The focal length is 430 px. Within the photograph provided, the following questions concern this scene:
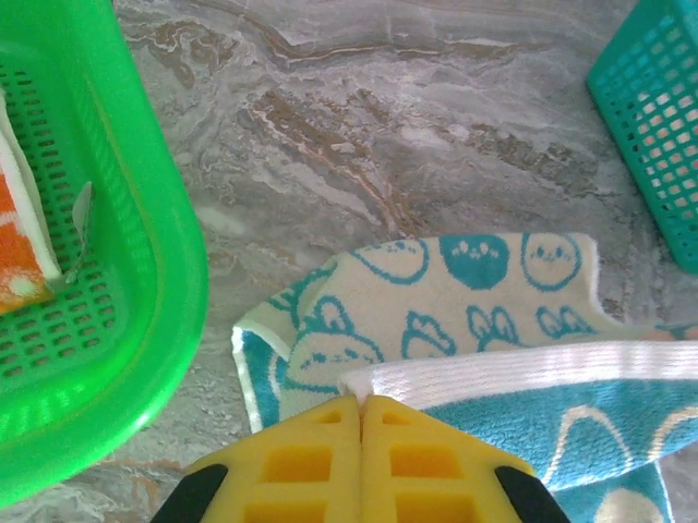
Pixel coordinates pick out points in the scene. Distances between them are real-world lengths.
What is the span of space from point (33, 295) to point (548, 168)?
346 millimetres

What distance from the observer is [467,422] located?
111mm

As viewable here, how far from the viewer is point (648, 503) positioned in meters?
0.280

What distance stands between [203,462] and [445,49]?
0.351 meters

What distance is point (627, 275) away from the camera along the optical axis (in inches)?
13.19

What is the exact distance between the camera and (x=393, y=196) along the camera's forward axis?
0.293 metres

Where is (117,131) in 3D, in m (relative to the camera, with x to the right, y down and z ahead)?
(-0.088, -0.049, 0.157)

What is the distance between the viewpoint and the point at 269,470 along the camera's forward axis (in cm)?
6.8

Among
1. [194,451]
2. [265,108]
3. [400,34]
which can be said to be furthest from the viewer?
[400,34]

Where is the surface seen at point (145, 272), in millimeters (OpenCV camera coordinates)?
(-104, 5, 213)

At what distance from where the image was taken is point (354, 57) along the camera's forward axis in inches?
12.27

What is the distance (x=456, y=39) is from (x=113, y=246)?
29.6 cm

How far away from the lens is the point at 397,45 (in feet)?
1.066

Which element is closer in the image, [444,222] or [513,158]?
[444,222]

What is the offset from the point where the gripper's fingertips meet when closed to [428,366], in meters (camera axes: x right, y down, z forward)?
(0.018, -0.008, 0.018)

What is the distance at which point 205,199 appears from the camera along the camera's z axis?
25.6 cm

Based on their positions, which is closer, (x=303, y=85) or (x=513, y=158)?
(x=303, y=85)

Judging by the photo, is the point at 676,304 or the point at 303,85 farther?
the point at 676,304

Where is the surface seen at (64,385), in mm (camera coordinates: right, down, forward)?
(-143, 61, 209)

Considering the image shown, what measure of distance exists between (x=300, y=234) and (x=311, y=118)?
0.083 metres

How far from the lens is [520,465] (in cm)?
6.4

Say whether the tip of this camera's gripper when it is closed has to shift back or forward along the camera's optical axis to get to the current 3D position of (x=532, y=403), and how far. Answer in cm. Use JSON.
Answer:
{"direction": "forward", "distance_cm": 3.2}

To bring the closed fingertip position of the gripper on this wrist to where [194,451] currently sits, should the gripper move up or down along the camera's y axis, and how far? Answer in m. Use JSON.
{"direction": "down", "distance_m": 0.065}

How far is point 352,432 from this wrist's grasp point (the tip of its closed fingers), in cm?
2.0

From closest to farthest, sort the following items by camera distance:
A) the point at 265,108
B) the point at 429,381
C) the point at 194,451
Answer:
the point at 429,381, the point at 194,451, the point at 265,108

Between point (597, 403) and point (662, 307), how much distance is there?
25.7cm

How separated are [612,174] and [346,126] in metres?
0.231
